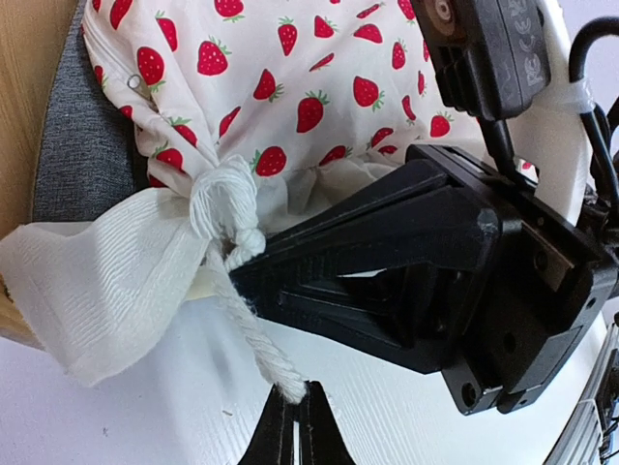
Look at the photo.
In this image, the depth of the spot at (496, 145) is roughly 9.4 centimeters.
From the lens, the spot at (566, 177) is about 7.4 centimeters away.
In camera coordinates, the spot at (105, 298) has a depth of 8.5 centimeters.
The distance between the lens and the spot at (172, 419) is 16.3 centimeters.
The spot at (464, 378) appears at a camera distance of 9.5 centimeters.
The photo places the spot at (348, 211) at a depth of 10.4 centimeters.
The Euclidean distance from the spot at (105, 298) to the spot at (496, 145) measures 13.3 centimeters.
